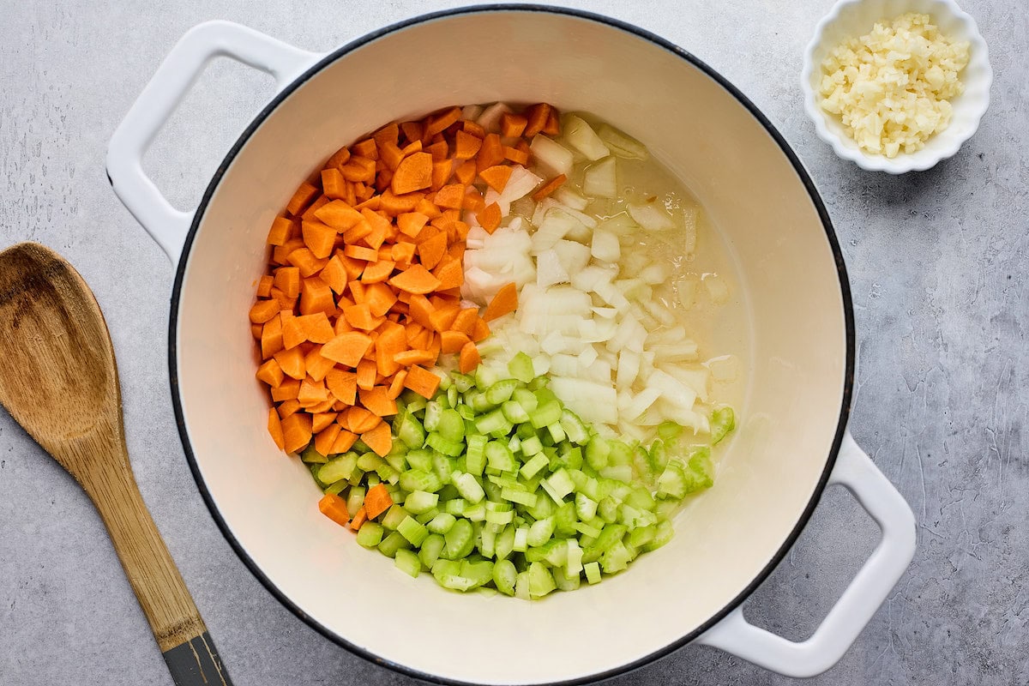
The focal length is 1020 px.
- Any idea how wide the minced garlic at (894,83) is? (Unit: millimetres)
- 54 mm
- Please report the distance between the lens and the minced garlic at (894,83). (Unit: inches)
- 17.9 in
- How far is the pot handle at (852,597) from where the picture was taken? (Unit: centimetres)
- 40.1 cm
